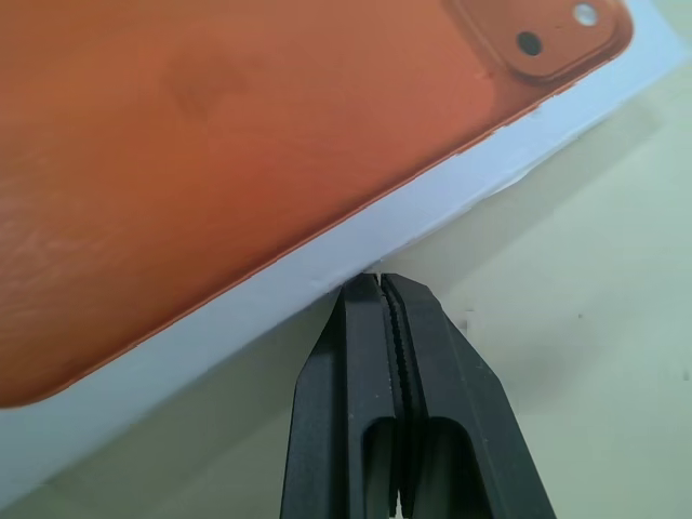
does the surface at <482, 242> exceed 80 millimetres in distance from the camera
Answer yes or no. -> Yes.
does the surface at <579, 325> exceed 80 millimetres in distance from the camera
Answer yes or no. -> Yes.
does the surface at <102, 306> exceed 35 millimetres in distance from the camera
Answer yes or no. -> Yes.
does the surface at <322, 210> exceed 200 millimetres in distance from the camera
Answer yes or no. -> No.
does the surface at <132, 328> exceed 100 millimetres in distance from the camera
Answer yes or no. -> No.
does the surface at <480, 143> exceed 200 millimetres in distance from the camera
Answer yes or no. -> No.
